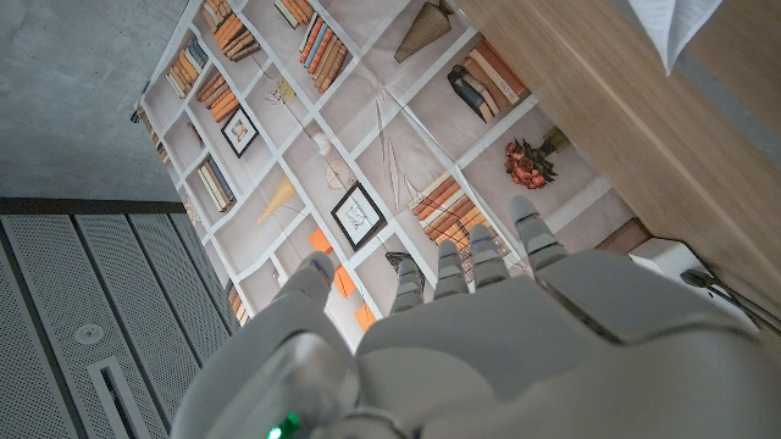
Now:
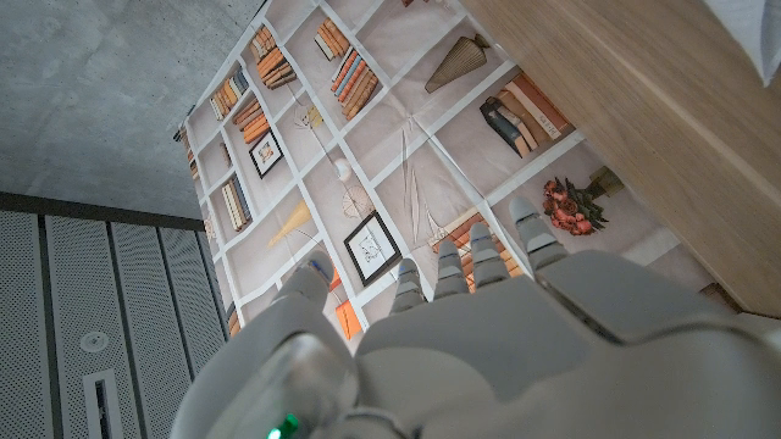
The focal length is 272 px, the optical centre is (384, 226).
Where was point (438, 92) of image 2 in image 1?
[407, 61]
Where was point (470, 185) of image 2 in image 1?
[442, 151]
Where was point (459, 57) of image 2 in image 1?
[425, 25]
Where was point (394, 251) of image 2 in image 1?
[379, 217]
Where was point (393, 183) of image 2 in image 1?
[372, 154]
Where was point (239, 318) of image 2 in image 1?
[239, 293]
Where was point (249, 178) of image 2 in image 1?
[226, 158]
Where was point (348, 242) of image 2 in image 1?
[335, 212]
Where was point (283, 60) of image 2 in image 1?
[243, 28]
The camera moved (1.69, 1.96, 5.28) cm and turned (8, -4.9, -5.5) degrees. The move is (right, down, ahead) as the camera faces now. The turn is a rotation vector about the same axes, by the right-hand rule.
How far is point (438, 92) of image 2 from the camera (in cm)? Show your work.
Match in image 1: (407, 61)
Lens distortion: small, but non-square pixels can throw off triangulation
Depth by eye ≈ 53.5 cm
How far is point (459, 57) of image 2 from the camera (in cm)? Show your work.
Match in image 1: (425, 25)
Lens distortion: small, but non-square pixels can throw off triangulation
Depth by eye ≈ 52.8 cm
